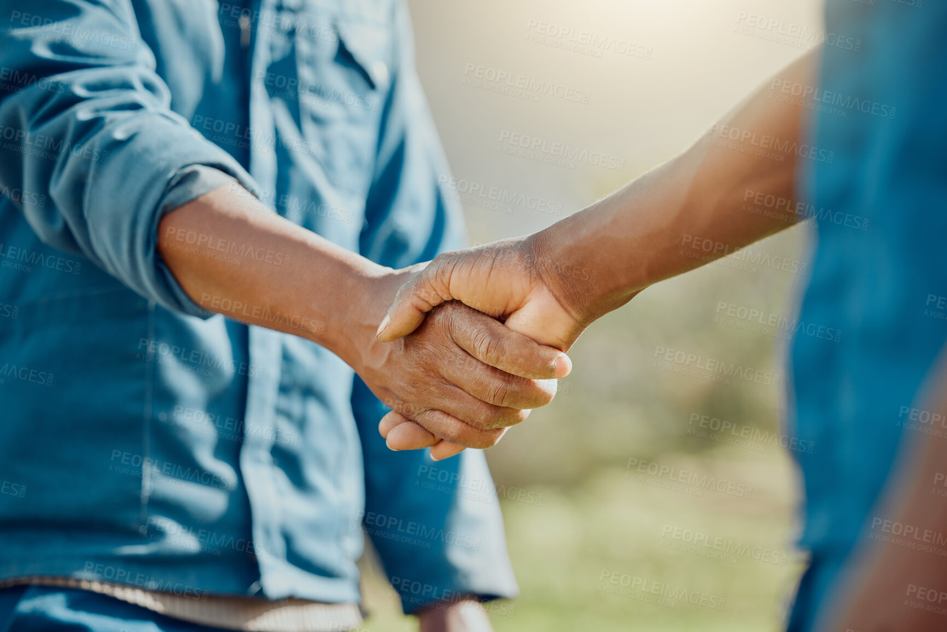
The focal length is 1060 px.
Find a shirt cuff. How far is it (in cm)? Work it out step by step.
Location: (177, 199)
Opposite edges: (173, 305), (194, 165)
Span in the image = sqrt((194 - 173)^2 + (305 - 165)^2) = 142 px
True span ≈ 10.8 cm
Depth = focal length * true span / span in the image = 1060 * 10.8 / 142 = 80.6 cm
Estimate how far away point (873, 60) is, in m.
0.589
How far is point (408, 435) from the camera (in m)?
0.904
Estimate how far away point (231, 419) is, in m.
0.854
